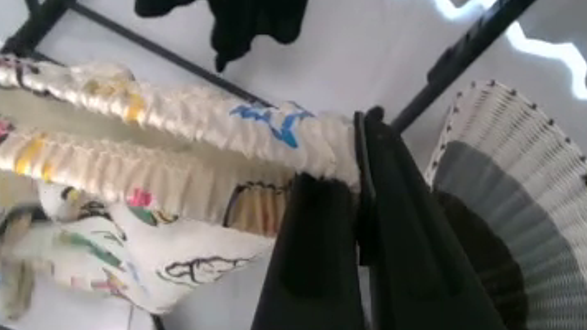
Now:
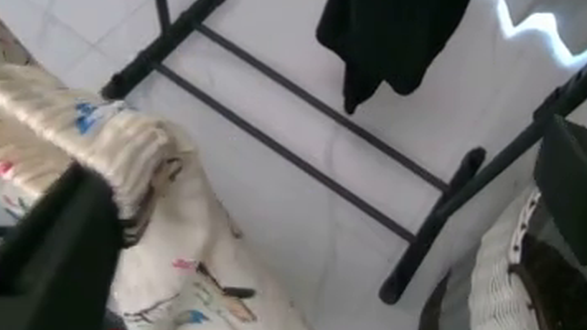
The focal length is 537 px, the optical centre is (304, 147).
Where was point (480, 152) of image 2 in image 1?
[379, 110]
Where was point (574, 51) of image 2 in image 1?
[457, 4]
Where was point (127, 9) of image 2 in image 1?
out of view
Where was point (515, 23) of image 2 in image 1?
out of view
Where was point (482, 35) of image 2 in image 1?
out of view
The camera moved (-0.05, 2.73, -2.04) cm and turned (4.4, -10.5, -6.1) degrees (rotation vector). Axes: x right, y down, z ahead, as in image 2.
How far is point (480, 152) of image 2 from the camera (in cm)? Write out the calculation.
In image 1: (379, 110)
Lens distortion: small
With the camera's turn undone = (379, 110) rotated by (-4.4, 10.5, 6.1) degrees = (484, 165)
Shift in y = 165 - 152 = 13 px
Pixels from centre = 165 - 147 = 18 px
Depth = (focal length · move down - pixels from centre · move ahead) / shift = (537 · 2.73 - 18 · (-2.04)) / 13 = (1466.01 - (-36.72)) / 13 = 1502.73 / 13 = 115.6 cm
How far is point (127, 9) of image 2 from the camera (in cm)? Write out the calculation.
In image 1: out of view, so can't triangulate
Depth by eye ≈ 124.1 cm
